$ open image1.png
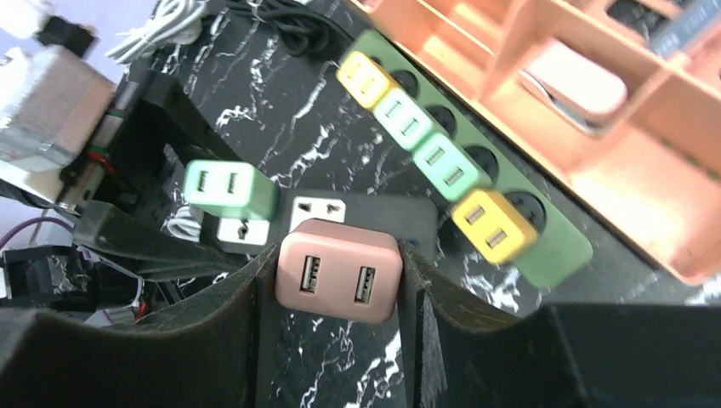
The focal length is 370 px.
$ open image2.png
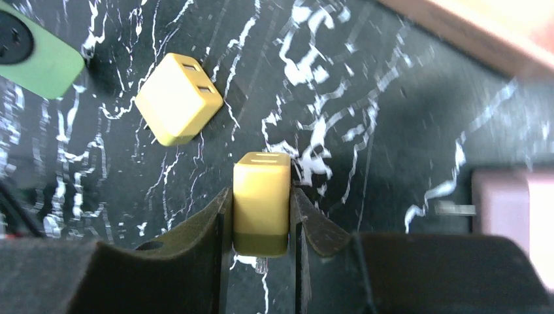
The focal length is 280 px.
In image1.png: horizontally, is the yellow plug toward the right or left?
right
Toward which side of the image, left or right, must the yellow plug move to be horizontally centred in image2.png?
right
